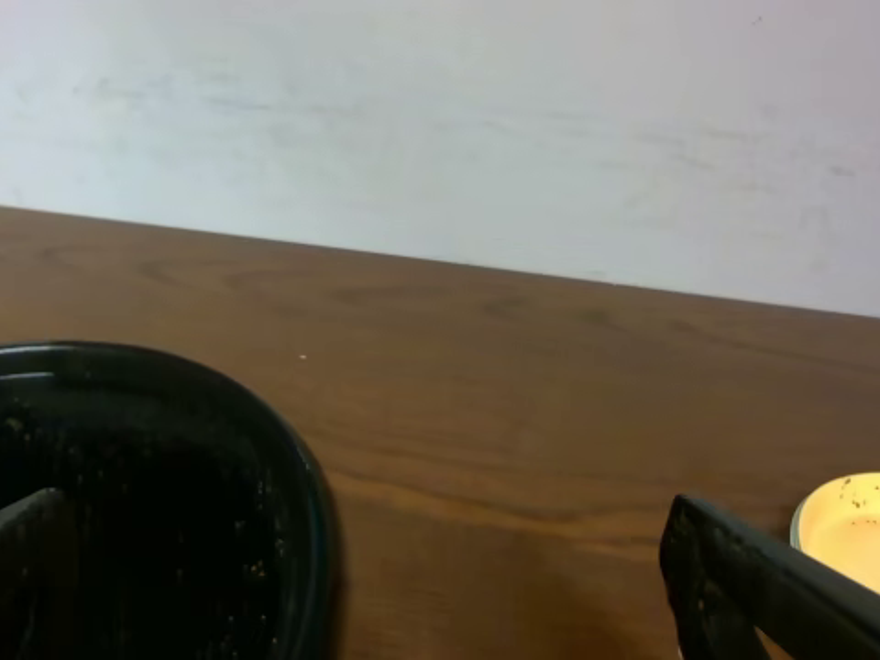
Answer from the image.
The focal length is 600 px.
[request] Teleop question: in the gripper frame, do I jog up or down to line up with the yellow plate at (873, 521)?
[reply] Down
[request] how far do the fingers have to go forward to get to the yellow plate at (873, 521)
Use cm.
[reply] About 17.3 cm
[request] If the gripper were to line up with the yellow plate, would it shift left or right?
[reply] Right
